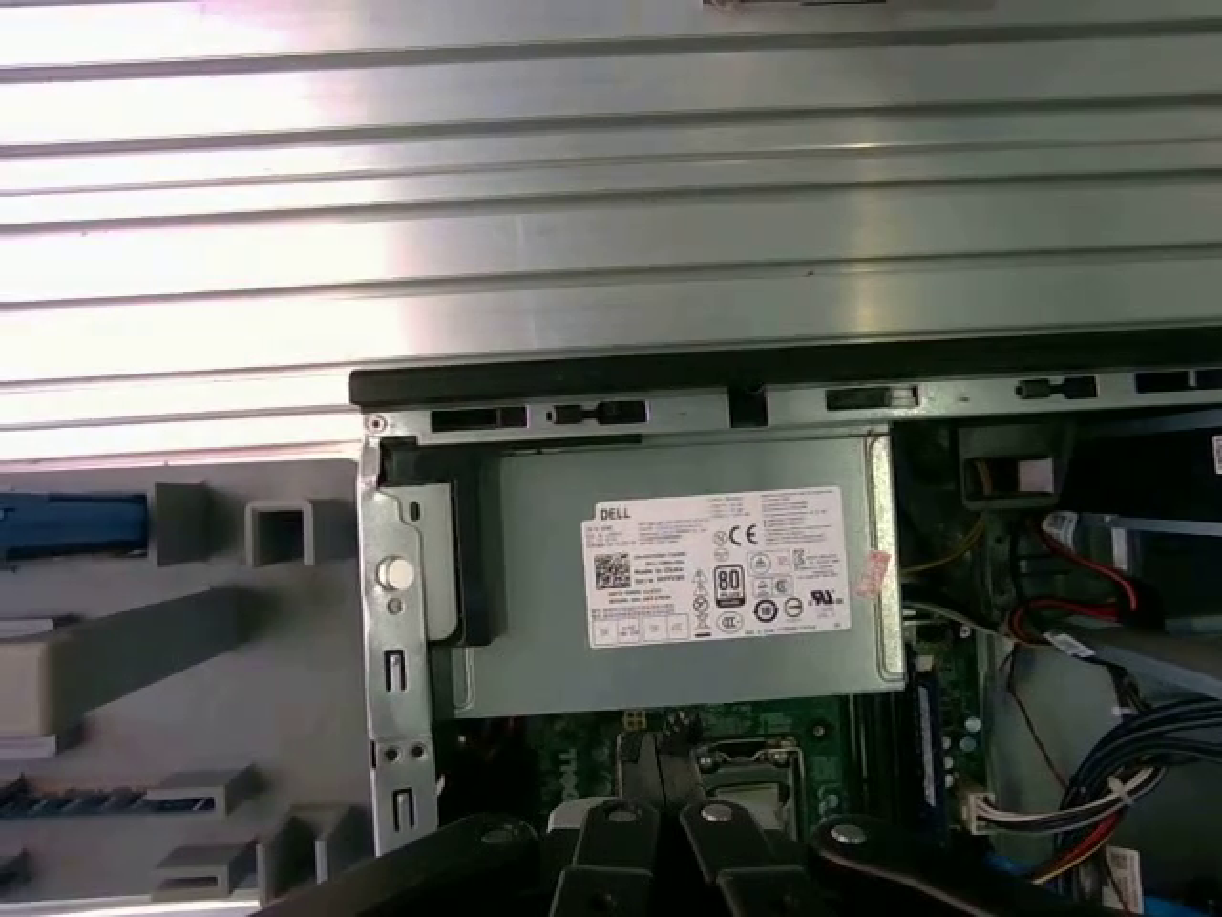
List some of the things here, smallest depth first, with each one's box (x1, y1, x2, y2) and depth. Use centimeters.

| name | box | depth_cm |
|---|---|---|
| blue plastic part | [0, 493, 149, 562] | 26.5 |
| black cable bundle | [1035, 699, 1222, 881] | 30.3 |

